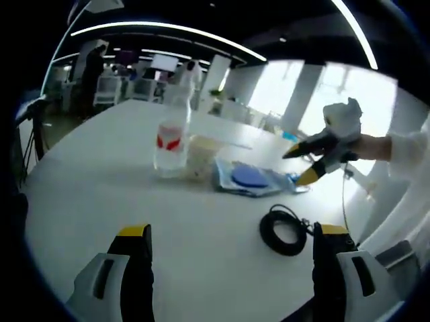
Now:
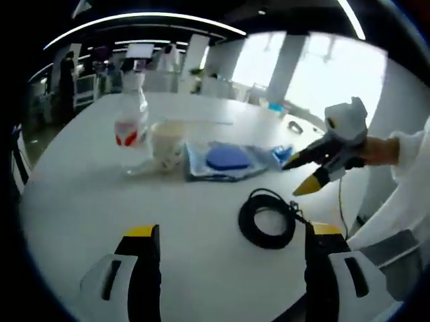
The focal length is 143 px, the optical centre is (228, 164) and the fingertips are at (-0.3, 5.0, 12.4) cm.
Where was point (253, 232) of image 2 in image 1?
[272, 239]
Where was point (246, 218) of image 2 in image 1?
[266, 227]
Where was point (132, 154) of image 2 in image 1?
[170, 158]
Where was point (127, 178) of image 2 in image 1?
[157, 179]
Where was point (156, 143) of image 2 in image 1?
[192, 153]
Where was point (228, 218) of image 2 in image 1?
[249, 227]
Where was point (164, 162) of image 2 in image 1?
[197, 171]
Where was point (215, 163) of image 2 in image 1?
[239, 179]
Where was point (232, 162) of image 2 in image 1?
[254, 181]
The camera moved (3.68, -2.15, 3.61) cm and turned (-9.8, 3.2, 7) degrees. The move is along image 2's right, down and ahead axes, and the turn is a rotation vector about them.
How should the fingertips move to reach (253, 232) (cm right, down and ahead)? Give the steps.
Match in image 1: (272, 239)
Lens distortion: too large to triangulate
Depth ≈ 19.2 cm
Right of the camera ≈ 3.8 cm
Down from the camera ≈ 10.0 cm
Offset = (right, down, depth) - fingertips = (3.8, 10.0, 19.2) - (-0.3, 5.0, 12.4) = (4.1, 5.0, 6.8) cm
Between the fingers? no
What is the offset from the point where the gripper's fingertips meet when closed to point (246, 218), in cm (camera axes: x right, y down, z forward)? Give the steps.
Match in image 1: (266, 227)
Lens distortion: too large to triangulate
Depth ≈ 21.2 cm
Right of the camera ≈ 2.8 cm
Down from the camera ≈ 8.4 cm
Offset = (right, down, depth) - fingertips = (2.8, 8.4, 21.2) - (-0.3, 5.0, 12.4) = (3.1, 3.4, 8.8) cm
Between the fingers? no
